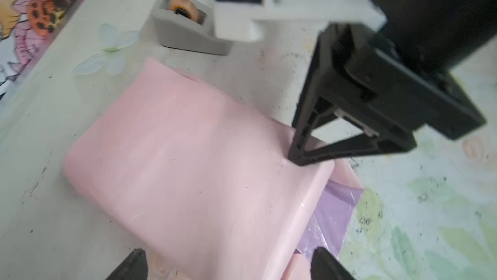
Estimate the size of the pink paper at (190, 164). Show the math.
Real size ≈ 20.3 cm
Opposite edges: (113, 104), (295, 247)
Apparent size = √((295 - 113)² + (247 - 104)²) = 231 px
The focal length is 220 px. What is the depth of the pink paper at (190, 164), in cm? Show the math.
Distance = focal length · real size / apparent size = 220 · 20.3 / 231 = 19.3 cm
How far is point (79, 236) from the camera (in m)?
0.26
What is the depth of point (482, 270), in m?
0.21
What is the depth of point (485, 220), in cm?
22.6
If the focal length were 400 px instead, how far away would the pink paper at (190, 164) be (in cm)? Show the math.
Distance = focal length · real size / apparent size = 400 · 20.3 / 231 = 35.2 cm
